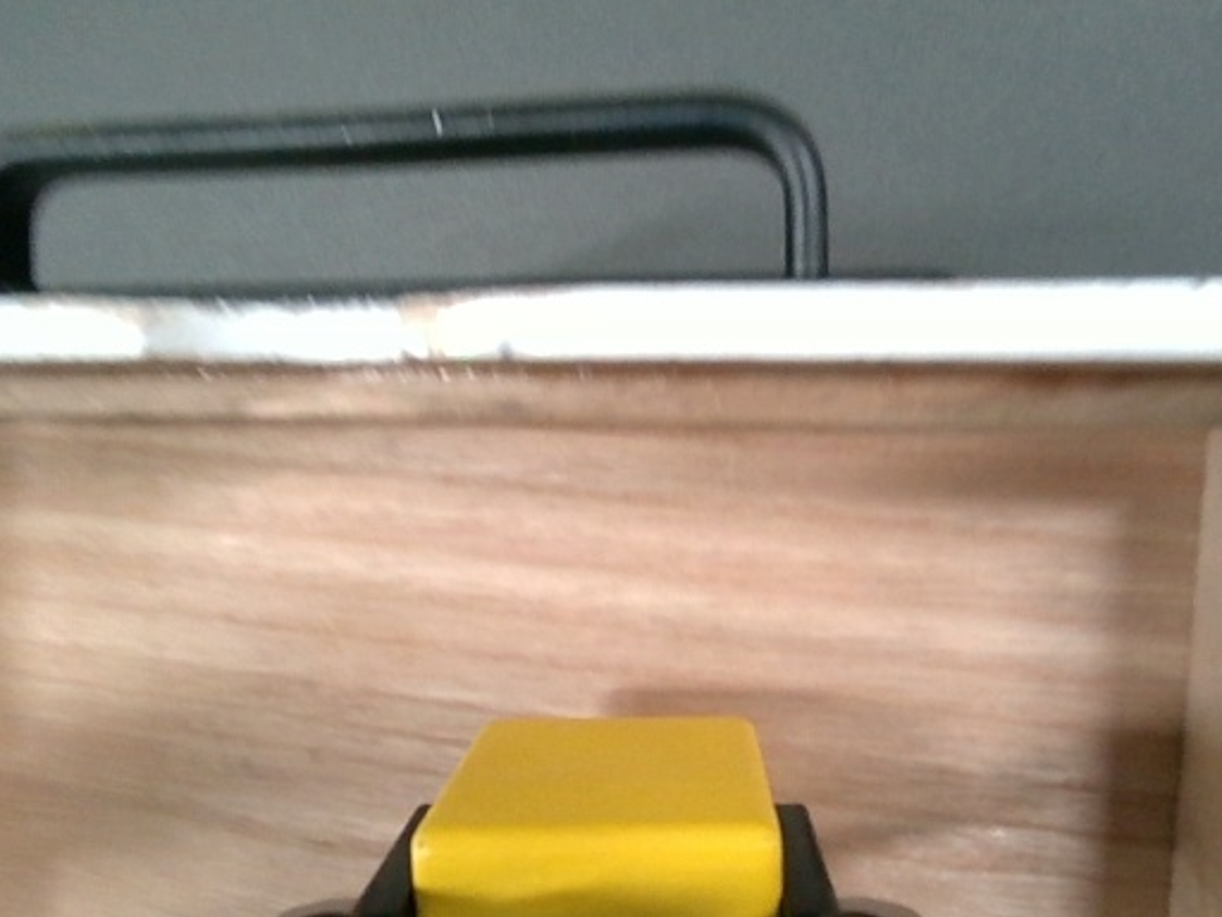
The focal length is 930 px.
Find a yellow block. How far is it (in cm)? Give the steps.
Pixel: (595, 858)
Edges: (418, 913), (774, 913)
Span in pixels = 774 - 418 = 356 px
Real span ≈ 4.7 cm
Distance = focal length * real span / span in pixels = 930 * 4.7 / 356 = 12.3 cm
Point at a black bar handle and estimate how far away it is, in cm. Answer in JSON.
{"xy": [8, 175], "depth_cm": 16.8}
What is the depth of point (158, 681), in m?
0.21
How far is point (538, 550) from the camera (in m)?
0.19
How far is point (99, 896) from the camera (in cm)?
22.3
